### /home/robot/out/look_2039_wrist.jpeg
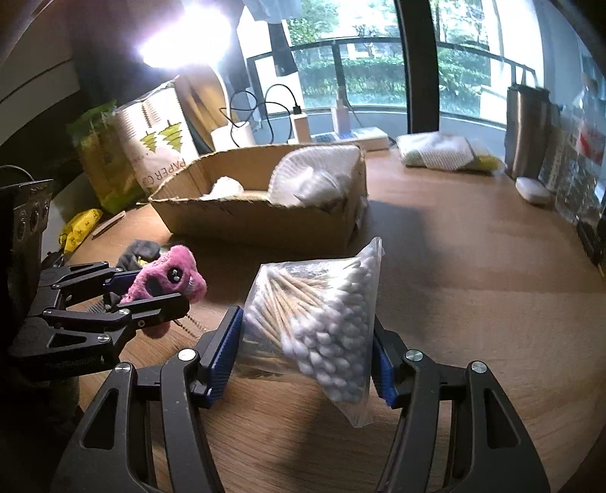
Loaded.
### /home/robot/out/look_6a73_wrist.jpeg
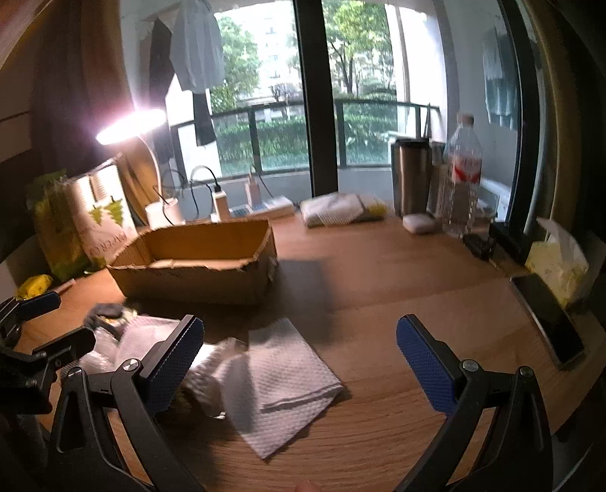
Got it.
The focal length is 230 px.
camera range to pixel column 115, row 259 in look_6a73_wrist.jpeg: 297 mm
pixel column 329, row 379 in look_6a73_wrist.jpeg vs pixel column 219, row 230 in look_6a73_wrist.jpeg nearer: pixel column 329, row 379 in look_6a73_wrist.jpeg
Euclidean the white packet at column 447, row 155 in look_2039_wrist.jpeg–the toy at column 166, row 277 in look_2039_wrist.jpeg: 387 mm
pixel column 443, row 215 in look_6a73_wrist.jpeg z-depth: 395 mm
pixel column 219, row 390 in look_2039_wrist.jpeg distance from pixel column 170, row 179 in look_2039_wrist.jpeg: 313 mm
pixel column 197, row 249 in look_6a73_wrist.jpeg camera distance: 384 mm
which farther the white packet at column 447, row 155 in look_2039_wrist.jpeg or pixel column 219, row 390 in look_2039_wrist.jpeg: the white packet at column 447, row 155 in look_2039_wrist.jpeg
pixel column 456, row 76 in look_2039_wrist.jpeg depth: 1167 mm
